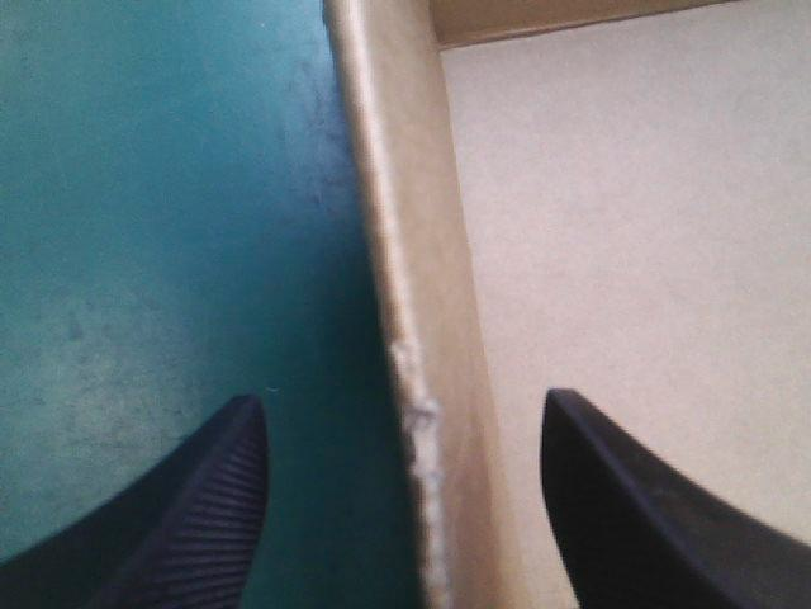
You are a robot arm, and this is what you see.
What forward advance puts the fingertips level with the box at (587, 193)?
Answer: 0.075 m.
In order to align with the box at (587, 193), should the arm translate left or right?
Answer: Right!
